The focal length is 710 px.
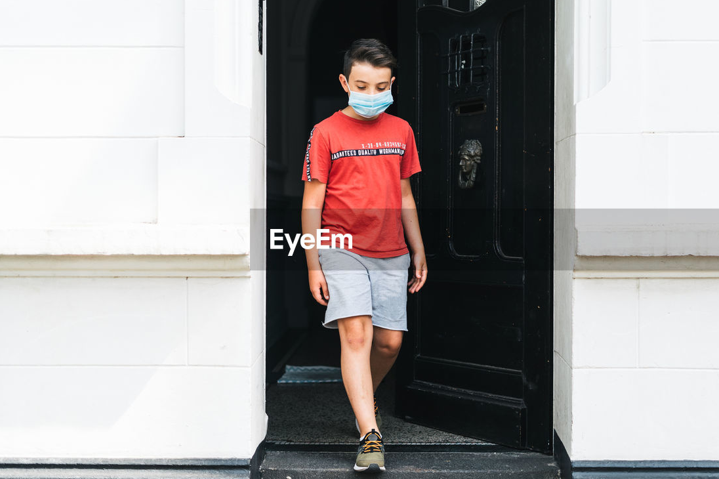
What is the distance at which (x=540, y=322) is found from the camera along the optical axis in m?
3.16

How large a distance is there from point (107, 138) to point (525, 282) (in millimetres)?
1923

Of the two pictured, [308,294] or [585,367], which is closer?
[585,367]

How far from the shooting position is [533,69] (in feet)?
10.4

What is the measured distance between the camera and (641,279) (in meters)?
2.80

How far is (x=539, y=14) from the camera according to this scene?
3.12 m

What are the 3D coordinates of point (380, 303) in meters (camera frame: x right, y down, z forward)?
(0.09, 0.28, 3.12)

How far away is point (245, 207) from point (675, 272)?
1.74 metres

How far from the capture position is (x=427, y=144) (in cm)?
360

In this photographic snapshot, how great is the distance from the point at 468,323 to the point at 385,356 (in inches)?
18.9

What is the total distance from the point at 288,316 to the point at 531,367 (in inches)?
153

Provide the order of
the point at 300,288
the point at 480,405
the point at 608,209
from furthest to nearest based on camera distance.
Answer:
the point at 300,288
the point at 480,405
the point at 608,209

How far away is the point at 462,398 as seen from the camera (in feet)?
11.3

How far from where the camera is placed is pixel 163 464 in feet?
9.51

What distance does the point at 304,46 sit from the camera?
6673 mm

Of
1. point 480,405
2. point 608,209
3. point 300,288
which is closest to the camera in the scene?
point 608,209

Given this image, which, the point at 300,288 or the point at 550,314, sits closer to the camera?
the point at 550,314

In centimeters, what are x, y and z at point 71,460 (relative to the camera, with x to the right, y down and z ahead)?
(-118, 91, 292)

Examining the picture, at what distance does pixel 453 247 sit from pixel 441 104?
719 mm

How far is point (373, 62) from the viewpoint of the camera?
2.95 m

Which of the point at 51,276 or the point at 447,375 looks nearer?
the point at 51,276

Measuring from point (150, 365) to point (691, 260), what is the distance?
2216mm

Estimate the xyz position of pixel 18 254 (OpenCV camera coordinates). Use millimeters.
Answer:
(-1362, 59, 2853)
